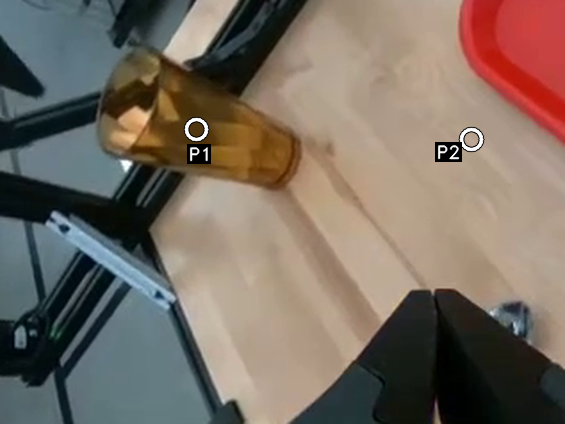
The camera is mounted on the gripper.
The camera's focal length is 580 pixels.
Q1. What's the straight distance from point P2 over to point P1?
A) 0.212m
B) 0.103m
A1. A

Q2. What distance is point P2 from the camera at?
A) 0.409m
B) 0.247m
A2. A

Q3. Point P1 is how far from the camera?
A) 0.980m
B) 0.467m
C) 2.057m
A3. B

